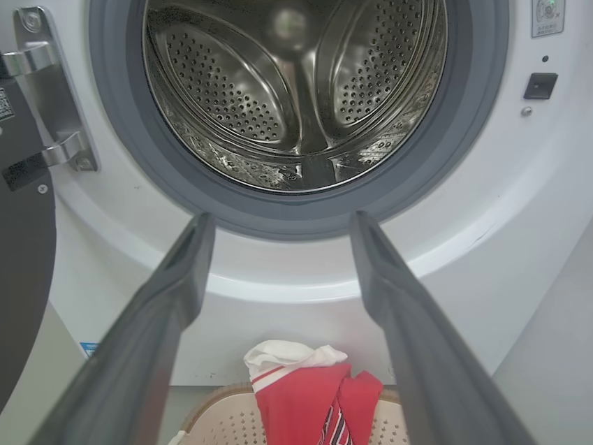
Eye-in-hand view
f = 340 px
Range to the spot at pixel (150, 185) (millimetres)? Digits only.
343

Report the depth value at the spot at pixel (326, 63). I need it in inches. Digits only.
24.6

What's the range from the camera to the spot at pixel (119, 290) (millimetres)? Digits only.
405

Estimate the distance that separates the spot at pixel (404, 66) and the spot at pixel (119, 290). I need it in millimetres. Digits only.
609

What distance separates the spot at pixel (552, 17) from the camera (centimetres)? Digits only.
25.3

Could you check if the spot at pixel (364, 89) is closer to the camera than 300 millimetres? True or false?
false

